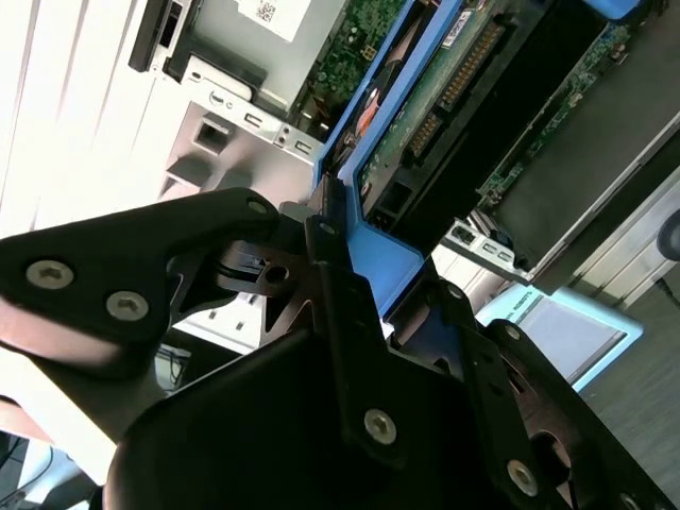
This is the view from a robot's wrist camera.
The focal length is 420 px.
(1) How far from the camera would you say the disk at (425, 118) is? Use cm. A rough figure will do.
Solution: 12 centimetres.
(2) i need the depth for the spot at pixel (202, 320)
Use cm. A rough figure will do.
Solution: 58 centimetres.
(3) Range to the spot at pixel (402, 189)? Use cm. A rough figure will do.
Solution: 13 centimetres.
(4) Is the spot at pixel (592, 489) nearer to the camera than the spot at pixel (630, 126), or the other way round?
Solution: The spot at pixel (592, 489).
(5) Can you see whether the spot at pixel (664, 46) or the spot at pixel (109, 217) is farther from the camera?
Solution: The spot at pixel (664, 46).
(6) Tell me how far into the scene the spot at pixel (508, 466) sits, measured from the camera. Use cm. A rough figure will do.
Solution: 7 centimetres.
